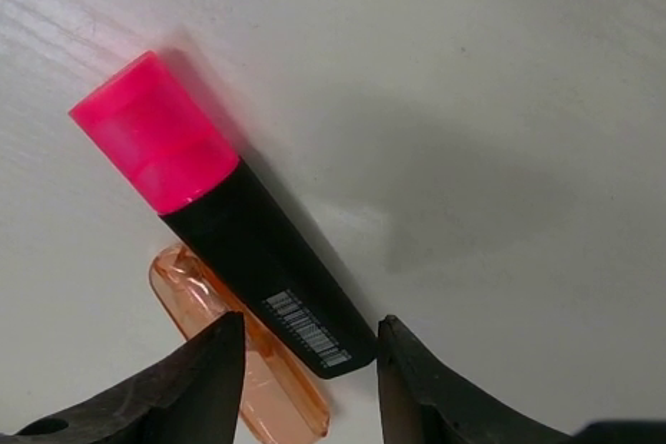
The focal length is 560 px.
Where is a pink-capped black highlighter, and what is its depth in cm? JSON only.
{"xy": [141, 118], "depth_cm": 12.5}
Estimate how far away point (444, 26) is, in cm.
11.9
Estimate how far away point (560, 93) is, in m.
0.125
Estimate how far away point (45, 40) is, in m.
0.131
